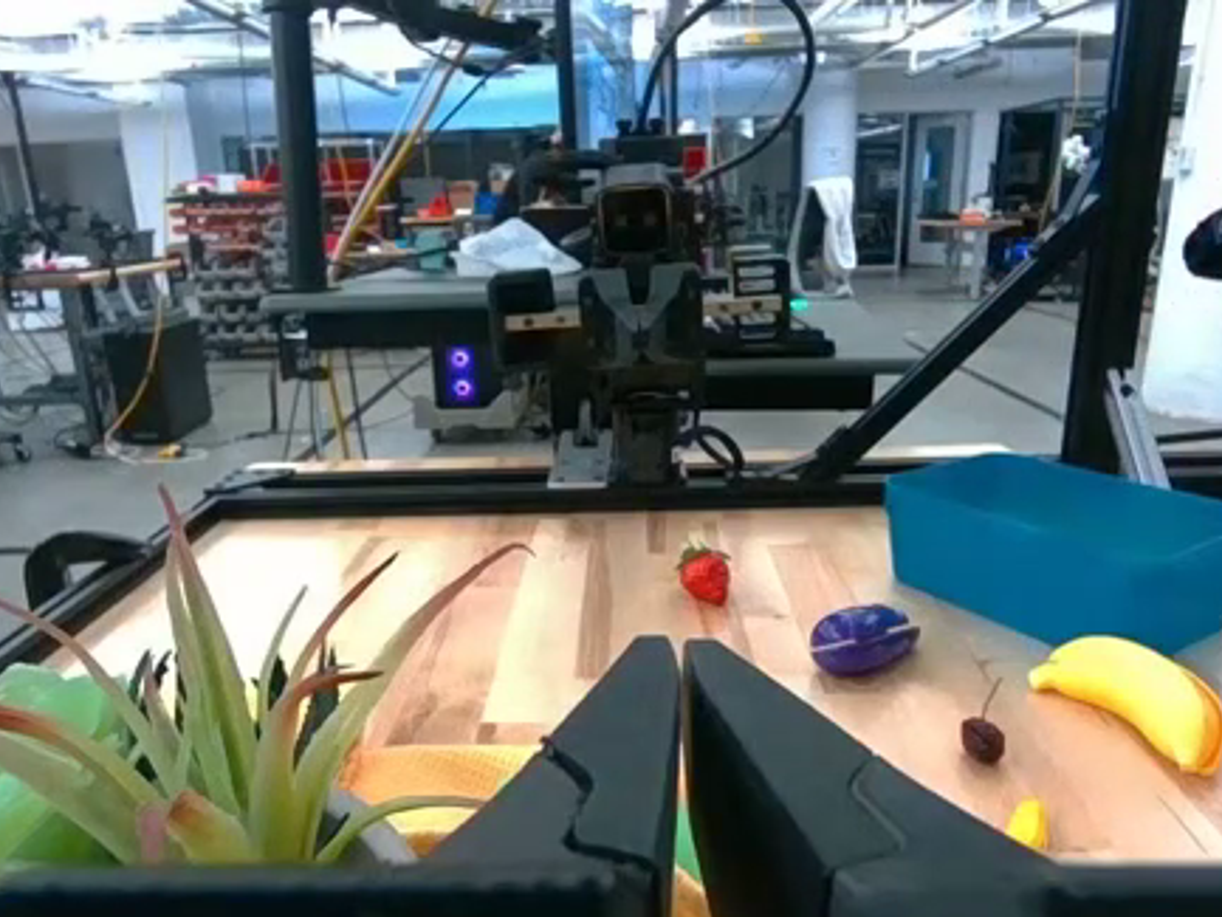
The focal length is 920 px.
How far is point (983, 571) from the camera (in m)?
0.58
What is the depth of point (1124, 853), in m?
0.38
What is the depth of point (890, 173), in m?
3.91
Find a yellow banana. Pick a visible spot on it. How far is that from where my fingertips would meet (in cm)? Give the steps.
Where the fingertips would meet: pixel (679, 671), depth ≈ 11.0 cm
Yellow banana: pixel (1104, 672), depth ≈ 47.7 cm
Forward = object depth - fingertip depth = 47.7 - 11.0 = 36.7 cm
Right of the fingertips ≈ 25.8 cm
Down from the fingertips ≈ 6.6 cm
Distance = √(forward² + right² + down²) = √(36.7² + 25.8² + 6.6²) = 45.3 cm
